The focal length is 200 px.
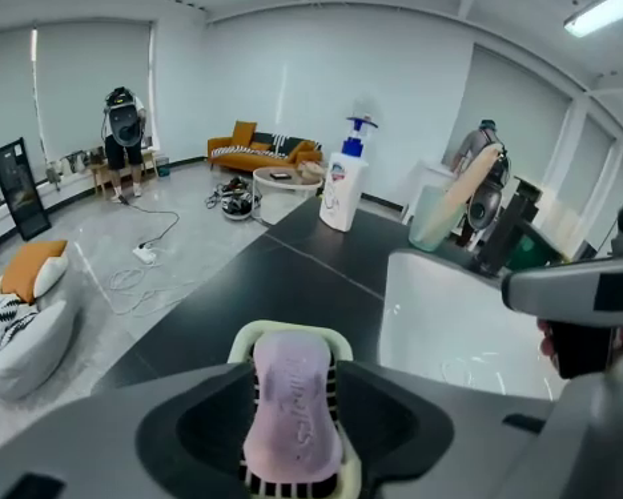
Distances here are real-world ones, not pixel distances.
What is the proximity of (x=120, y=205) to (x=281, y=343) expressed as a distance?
2.538 metres

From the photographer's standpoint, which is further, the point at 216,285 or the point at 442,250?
the point at 442,250

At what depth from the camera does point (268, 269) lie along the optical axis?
0.214m

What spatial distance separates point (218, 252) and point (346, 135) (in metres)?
2.220

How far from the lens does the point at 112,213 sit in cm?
144.1

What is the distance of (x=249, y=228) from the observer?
64.60 inches

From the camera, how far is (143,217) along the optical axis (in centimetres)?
147.8

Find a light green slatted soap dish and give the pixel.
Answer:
[297,498]

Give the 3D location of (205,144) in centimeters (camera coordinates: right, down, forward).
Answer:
(-187.0, -195.2, 315.5)

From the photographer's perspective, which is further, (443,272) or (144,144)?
(144,144)

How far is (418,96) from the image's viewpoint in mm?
1949

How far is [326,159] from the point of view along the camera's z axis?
2.737 meters

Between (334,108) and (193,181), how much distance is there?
2.077m

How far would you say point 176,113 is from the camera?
2454mm

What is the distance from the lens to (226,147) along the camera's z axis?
9.224 ft

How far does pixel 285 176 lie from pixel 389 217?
1.449 m

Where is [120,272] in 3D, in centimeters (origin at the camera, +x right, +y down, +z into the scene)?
(-120.5, 12.1, 94.5)

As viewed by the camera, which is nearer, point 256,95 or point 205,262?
point 205,262
